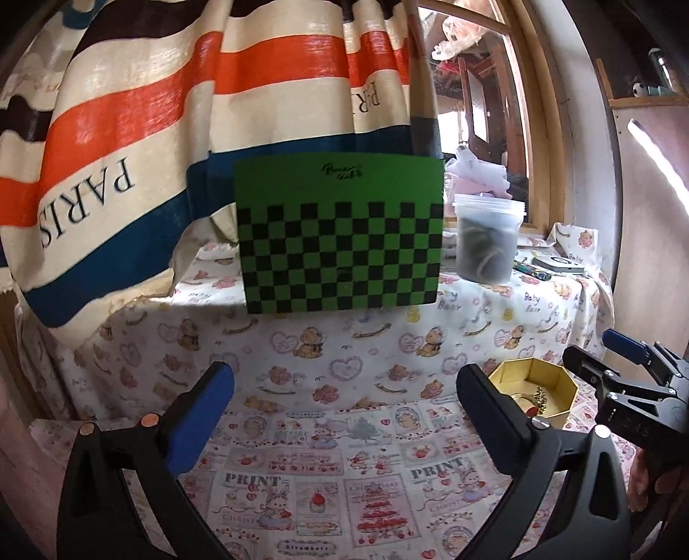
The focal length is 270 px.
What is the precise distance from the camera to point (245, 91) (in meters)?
0.236

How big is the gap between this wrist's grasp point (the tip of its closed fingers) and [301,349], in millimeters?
140

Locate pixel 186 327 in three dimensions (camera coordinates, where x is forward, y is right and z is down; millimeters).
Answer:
(242, -164, 42)

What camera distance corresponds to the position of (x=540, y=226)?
42.0 cm

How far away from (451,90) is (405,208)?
4.031 ft

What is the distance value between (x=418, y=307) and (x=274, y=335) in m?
0.146

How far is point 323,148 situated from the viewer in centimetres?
28.5

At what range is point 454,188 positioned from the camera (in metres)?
0.425

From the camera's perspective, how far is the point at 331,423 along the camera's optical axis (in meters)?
0.269

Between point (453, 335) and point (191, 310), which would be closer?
point (191, 310)

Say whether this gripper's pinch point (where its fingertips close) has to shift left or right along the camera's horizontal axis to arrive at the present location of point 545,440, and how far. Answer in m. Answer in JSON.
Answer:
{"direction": "right", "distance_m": 0.058}

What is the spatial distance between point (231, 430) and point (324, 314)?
0.569 ft

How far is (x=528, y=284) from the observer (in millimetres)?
282

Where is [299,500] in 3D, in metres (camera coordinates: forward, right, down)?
(0.170, -0.038, 0.182)

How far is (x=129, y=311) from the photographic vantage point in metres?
0.229

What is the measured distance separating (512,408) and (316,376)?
0.756 ft

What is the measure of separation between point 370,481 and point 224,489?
0.446 ft

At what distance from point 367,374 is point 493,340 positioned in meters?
0.166

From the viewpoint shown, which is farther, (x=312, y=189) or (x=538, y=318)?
(x=538, y=318)

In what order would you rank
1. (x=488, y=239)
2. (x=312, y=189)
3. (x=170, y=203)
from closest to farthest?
(x=312, y=189) → (x=170, y=203) → (x=488, y=239)

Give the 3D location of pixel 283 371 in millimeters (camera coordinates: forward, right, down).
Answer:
(267, -64, 89)

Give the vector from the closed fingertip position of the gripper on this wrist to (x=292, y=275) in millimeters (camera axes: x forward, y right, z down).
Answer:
(84, -41, -45)

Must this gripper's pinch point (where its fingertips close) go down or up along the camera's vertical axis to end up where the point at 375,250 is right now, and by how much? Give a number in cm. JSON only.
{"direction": "up", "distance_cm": 6.5}

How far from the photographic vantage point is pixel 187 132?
0.174 m

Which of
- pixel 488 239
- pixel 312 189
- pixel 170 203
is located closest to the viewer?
pixel 312 189

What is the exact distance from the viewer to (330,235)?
0.206 m
